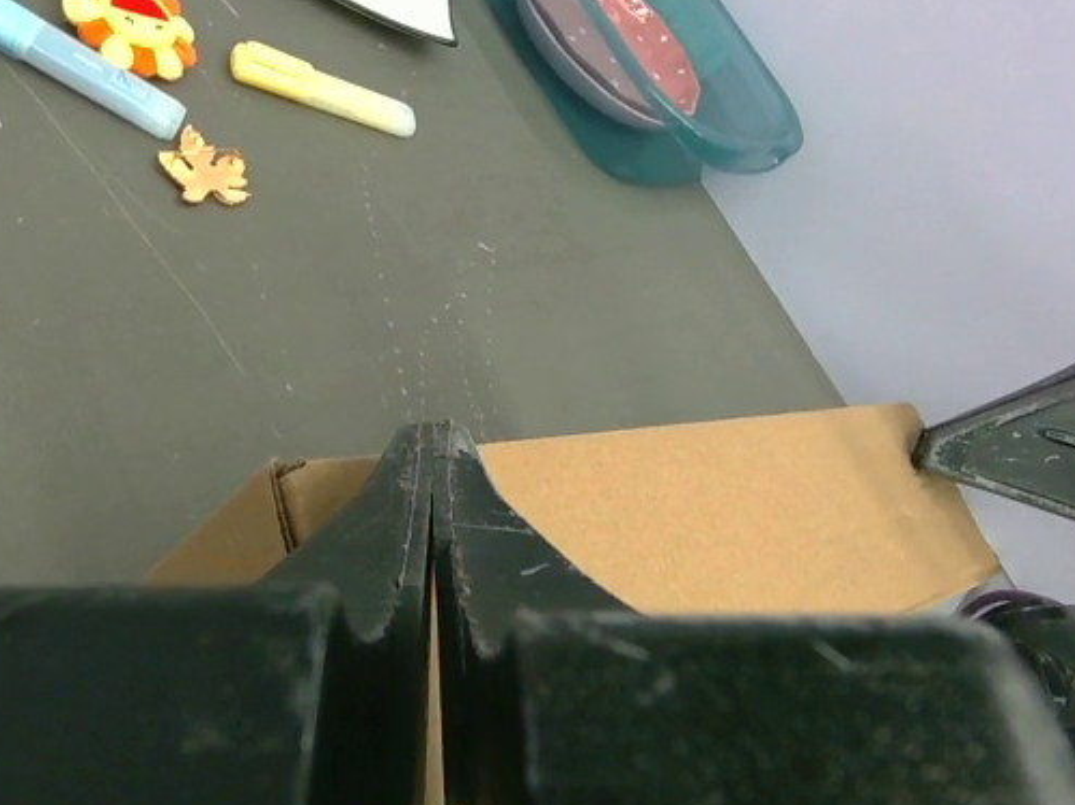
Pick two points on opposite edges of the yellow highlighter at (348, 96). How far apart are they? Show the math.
Actual size ~ 11.8 cm
Edge pixels: (232, 57), (415, 120)
Size in pixels = sqrt((415 - 232)**2 + (120 - 57)**2) = 194 px
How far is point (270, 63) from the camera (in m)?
0.462
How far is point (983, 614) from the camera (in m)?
0.422
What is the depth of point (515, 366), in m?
0.478
